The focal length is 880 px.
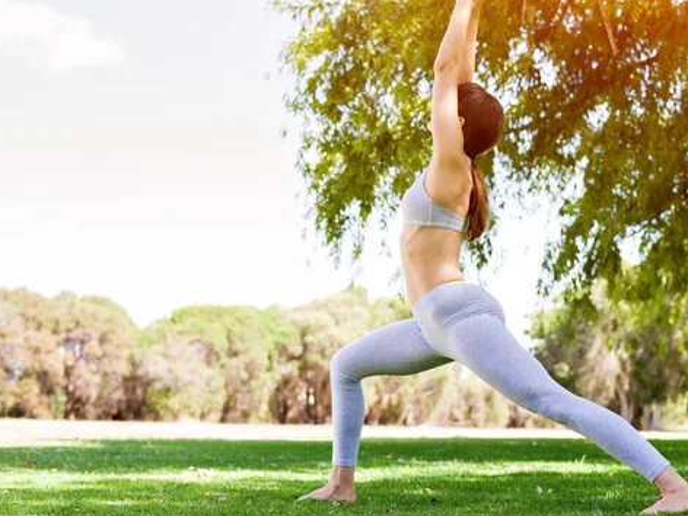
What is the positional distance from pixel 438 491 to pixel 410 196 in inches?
93.3

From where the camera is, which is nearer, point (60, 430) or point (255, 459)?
point (255, 459)

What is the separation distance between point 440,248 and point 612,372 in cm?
4236

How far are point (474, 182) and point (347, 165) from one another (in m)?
8.08

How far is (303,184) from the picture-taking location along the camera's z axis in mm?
13247

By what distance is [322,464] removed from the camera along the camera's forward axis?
9.59m

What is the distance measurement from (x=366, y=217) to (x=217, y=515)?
857cm

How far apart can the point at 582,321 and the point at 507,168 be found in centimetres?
296

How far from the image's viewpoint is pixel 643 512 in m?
4.18

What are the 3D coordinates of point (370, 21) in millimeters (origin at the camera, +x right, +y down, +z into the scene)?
(374, -3287, 12129)

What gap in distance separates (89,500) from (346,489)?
1524 mm

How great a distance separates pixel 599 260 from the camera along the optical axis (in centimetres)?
1286

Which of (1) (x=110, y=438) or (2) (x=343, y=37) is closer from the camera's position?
(2) (x=343, y=37)

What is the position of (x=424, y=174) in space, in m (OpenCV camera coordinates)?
(0.41, -0.42, 4.42)

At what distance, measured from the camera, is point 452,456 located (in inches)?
441

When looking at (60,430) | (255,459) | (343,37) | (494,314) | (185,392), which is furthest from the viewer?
(185,392)

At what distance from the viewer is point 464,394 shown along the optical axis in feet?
193

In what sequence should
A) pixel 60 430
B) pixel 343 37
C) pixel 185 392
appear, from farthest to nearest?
pixel 185 392 → pixel 60 430 → pixel 343 37

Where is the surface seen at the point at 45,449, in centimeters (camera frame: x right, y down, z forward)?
(-422, 271, 1234)

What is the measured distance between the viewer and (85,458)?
32.7 ft

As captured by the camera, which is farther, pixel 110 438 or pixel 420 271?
pixel 110 438

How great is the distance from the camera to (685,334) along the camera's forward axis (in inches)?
1407

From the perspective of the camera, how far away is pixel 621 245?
1294cm
